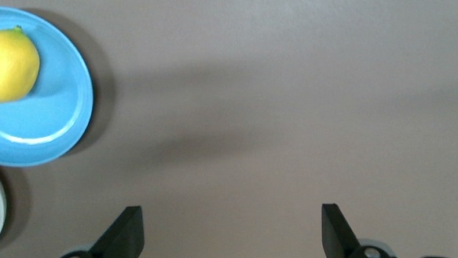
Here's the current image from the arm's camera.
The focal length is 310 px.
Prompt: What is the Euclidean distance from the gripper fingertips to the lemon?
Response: ~324 mm

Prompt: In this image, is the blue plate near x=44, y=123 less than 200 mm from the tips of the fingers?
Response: no

